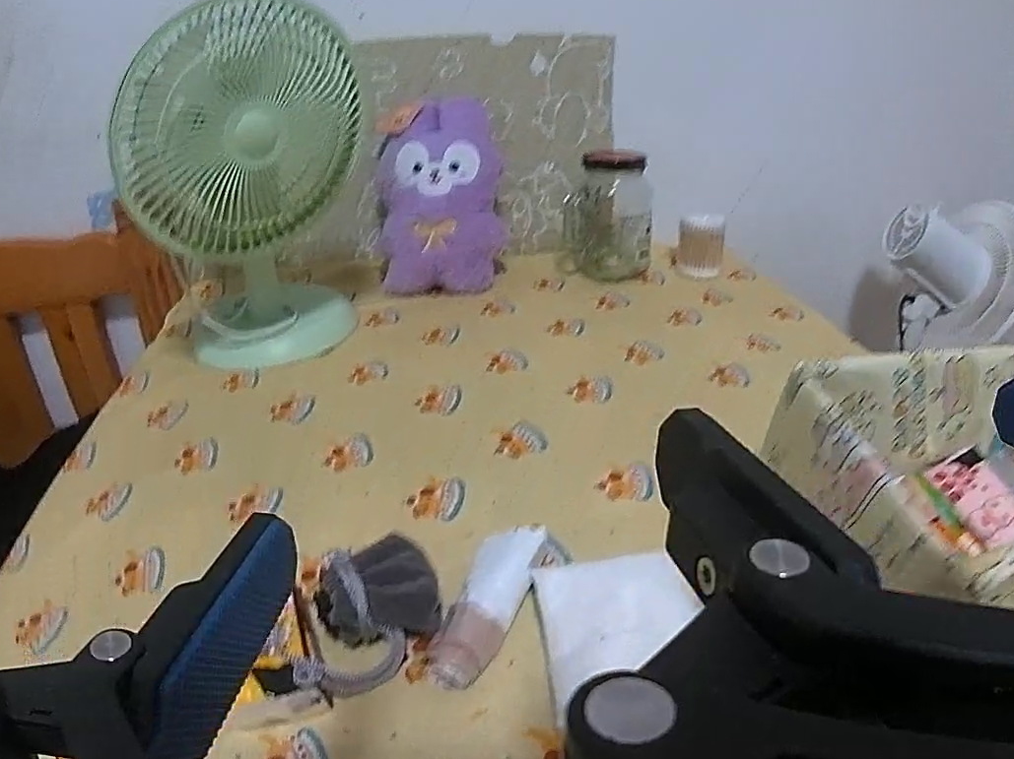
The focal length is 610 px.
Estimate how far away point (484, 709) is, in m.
0.232
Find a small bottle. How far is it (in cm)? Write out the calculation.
Position in the image: (610, 206)
Edge pixels: (566, 216), (650, 216)
Size in the image = 650 - 566 = 84 px
Actual size ≈ 9.6 cm
Distance = focal length · actual size / size in the image = 610 · 9.6 / 84 = 69.7 cm
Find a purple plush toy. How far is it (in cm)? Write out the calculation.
Position in the image: (440, 166)
Edge pixels: (382, 197), (496, 194)
Size in the image = √((496 - 382)² + (197 - 194)²) = 114 px
Actual size ≈ 12.7 cm
Distance = focal length · actual size / size in the image = 610 · 12.7 / 114 = 68.0 cm
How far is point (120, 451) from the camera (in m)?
0.395
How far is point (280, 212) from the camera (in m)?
0.452
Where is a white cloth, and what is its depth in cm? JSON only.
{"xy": [610, 615], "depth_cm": 25.0}
